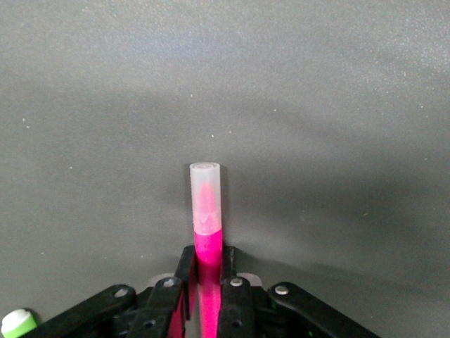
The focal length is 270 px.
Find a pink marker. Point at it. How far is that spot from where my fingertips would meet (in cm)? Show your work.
Where the fingertips would meet: pixel (210, 275), depth: about 16.4 cm
Pink marker: pixel (205, 174), depth: about 13.7 cm
Ahead = object depth - fingertip depth = 13.7 - 16.4 = -2.7 cm
Right of the fingertips: about 0.0 cm
Down from the fingertips: about -6.1 cm
Distance = sqrt(ahead^2 + right^2 + down^2) = sqrt((-2.7)^2 + 0.0^2 + (-6.1)^2) = 6.7 cm
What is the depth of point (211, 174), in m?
0.138
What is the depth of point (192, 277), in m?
0.143
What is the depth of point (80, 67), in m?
0.133
